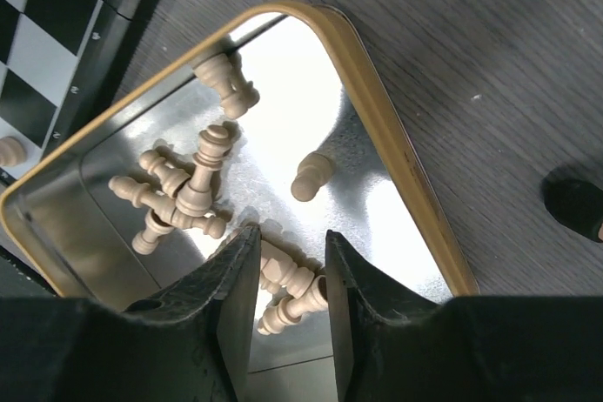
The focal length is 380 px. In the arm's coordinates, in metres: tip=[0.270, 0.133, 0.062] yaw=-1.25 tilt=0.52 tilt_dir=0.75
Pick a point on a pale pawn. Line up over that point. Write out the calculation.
Pale pawn: pixel (4, 153)
Going straight down, the gripper lands at: (314, 190)
Error right in the image: about -0.169 m
Error up in the image: about 0.014 m
Image right, in the arm's axes = (cos(yaw), sin(yaw)) = (cos(-1.25), sin(-1.25)) = (0.315, -0.949)
Image up, in the arm's axes = (-sin(yaw), cos(yaw)) = (0.949, 0.315)
Move = error right * image right + error up * image up = -0.169 * (0.315, -0.949) + 0.014 * (0.949, 0.315) = (-0.040, 0.165) m
Goal = tip + move = (0.270, 0.133) + (-0.040, 0.165) = (0.230, 0.298) m
Distance to move = sqrt((-0.040)^2 + 0.165^2) = 0.170 m
Already lined up (within 0.02 m)? 0.170 >= 0.02, so no
